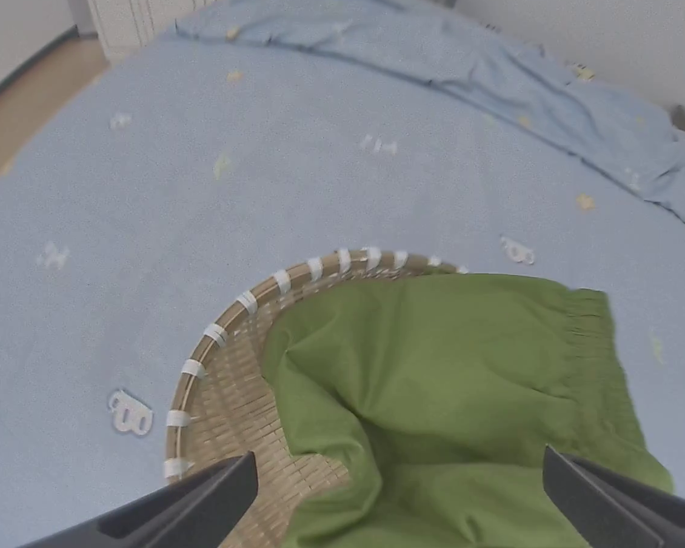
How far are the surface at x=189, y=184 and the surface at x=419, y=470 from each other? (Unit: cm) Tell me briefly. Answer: Close to 38.0cm.
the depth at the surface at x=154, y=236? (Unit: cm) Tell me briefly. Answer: Somewhere near 32.7cm.
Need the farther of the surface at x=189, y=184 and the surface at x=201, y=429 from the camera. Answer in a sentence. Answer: The surface at x=189, y=184 is deeper.
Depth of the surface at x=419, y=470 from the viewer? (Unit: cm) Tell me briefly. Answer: 16.4cm.
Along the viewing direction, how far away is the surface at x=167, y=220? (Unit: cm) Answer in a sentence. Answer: The depth is 33.8cm.
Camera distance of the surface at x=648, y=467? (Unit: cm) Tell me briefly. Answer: 10.9cm, roughly.
